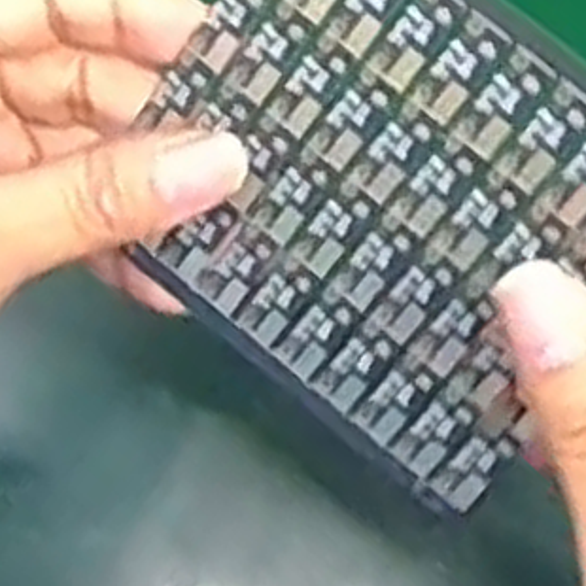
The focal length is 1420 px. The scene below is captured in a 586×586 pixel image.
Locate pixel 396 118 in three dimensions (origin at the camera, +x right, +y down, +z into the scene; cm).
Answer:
(2.0, -3.3, 27.0)

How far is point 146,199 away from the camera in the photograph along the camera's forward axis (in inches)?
10.83

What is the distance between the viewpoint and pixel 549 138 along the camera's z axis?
0.265 m

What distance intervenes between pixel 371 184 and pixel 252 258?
0.098ft

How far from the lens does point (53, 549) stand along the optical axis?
1.394ft

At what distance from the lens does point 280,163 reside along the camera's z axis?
0.281 m

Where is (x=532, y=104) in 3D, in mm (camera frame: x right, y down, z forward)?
(44, -35, 262)

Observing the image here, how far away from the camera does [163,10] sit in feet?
0.910

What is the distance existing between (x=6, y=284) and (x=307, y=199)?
6.1cm

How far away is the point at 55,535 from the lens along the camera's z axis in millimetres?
426

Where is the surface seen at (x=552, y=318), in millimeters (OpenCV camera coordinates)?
(45, 4, 251)

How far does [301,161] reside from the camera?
27.9 cm

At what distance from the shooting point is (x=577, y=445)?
0.250 meters

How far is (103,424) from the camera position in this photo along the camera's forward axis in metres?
0.435
